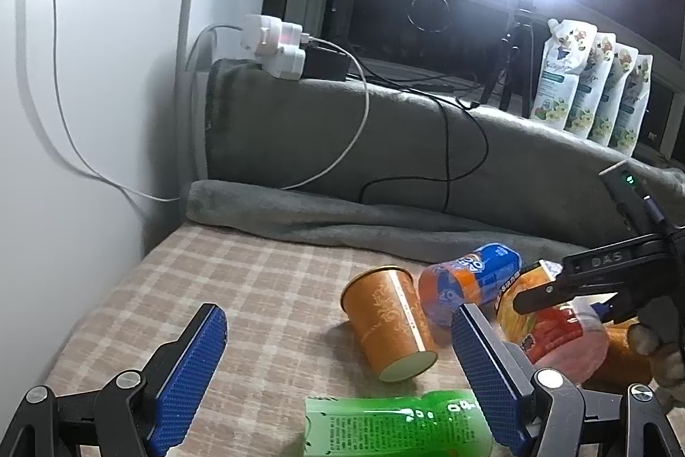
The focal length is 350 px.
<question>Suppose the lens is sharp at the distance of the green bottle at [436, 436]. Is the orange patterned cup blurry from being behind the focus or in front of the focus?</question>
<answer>behind the focus</answer>
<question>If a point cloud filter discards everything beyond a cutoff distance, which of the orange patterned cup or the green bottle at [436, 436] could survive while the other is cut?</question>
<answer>the green bottle</answer>
